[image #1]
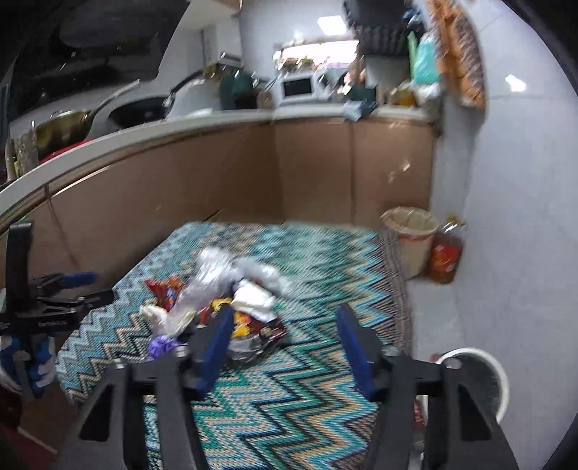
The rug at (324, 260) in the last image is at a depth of 42.0 cm.
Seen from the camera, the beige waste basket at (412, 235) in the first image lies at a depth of 84.4 cm.
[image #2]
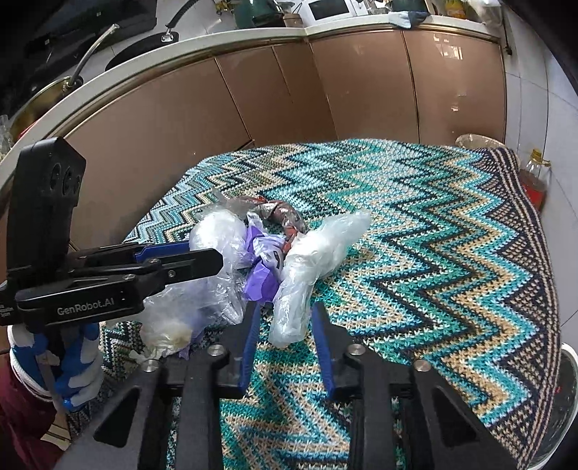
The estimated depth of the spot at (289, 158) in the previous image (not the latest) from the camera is 123.3 cm.
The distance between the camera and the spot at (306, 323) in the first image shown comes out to 30.2 cm.
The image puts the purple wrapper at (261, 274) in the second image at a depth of 15.1 cm.
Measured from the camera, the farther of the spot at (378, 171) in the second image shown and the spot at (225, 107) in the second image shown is the spot at (225, 107) in the second image shown.
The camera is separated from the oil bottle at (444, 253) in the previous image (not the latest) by 84.7 cm.
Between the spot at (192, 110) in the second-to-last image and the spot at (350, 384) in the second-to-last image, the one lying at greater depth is the spot at (192, 110) in the second-to-last image.
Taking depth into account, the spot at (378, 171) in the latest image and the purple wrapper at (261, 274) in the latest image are 18.0 cm apart.
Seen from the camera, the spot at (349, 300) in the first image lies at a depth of 32.6 cm.
